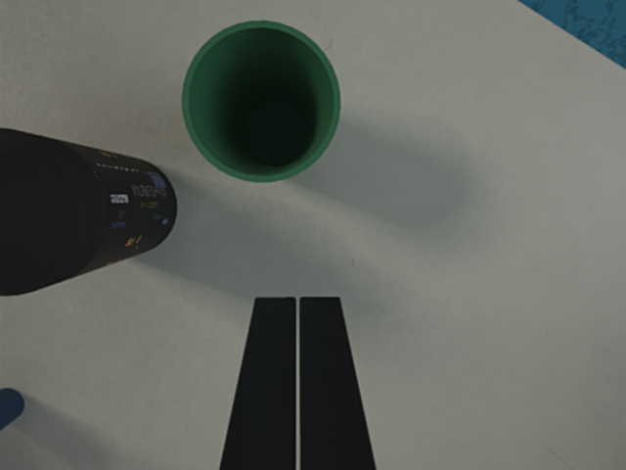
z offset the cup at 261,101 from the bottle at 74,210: 117 mm
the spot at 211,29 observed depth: 285 mm
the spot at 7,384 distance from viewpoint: 302 mm
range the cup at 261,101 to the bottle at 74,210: 150 mm
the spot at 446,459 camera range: 314 mm
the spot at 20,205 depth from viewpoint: 149 mm
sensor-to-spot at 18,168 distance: 153 mm
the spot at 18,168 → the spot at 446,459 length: 313 mm
